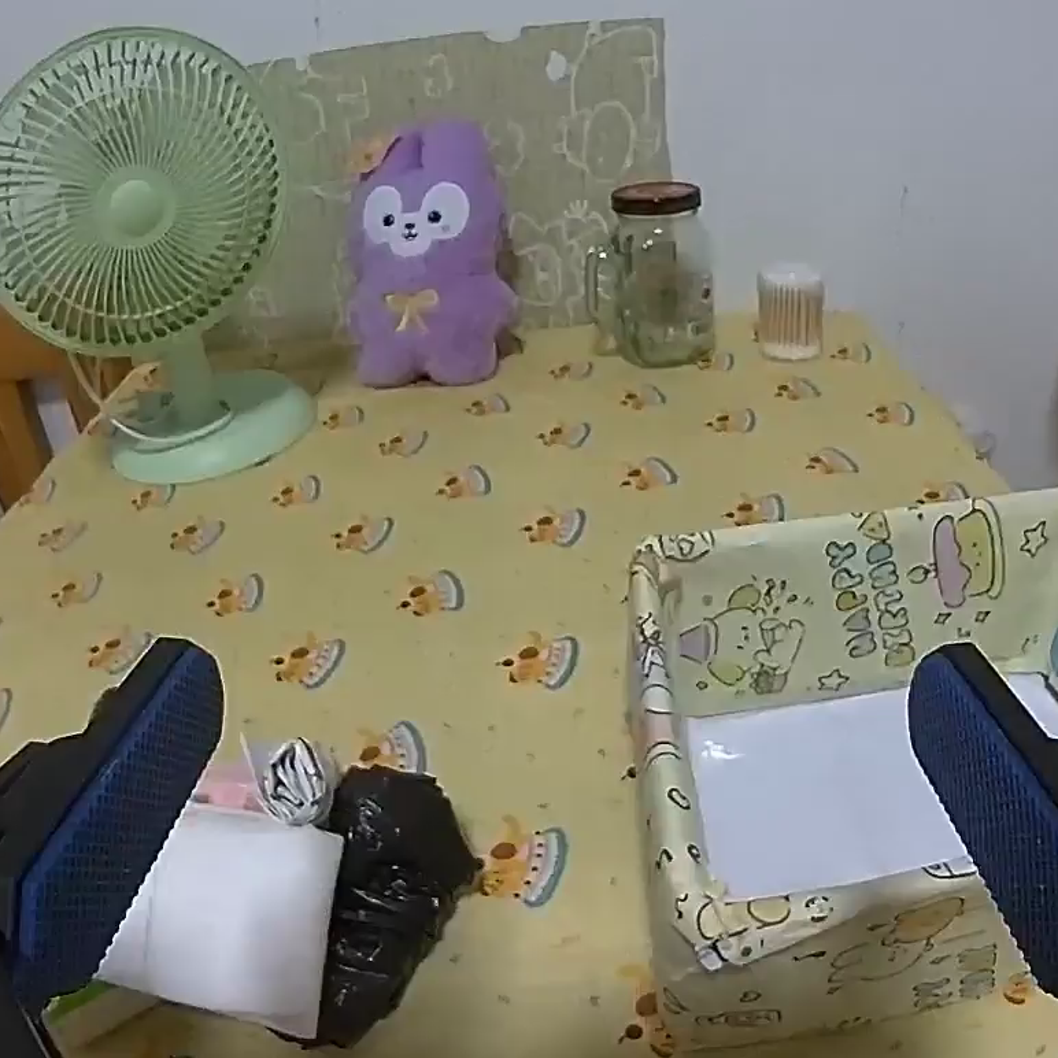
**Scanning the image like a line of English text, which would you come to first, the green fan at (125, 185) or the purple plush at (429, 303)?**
the green fan

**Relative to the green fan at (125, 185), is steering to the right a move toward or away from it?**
away from

